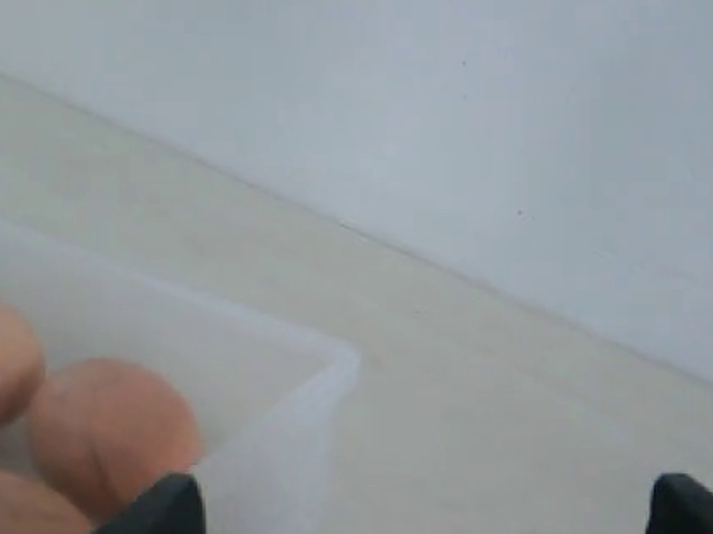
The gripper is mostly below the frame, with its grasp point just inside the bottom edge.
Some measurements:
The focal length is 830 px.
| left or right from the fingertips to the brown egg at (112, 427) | left |
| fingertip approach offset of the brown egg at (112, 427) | 10 cm |
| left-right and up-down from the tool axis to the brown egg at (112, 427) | left: 9 cm / down: 4 cm |
